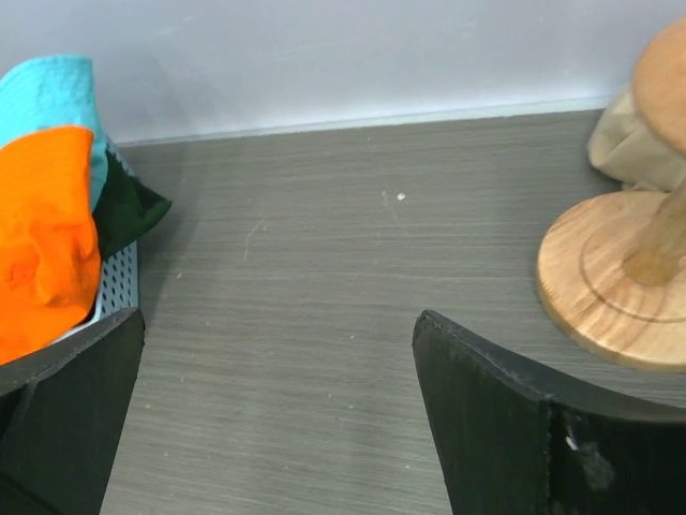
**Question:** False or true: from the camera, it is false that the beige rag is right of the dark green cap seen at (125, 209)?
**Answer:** False.

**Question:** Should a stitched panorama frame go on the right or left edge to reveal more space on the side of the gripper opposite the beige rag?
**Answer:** Left.

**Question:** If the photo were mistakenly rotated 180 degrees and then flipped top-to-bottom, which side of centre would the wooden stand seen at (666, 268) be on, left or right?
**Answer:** Left.

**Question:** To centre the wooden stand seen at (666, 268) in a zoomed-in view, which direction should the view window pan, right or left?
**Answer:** Right.

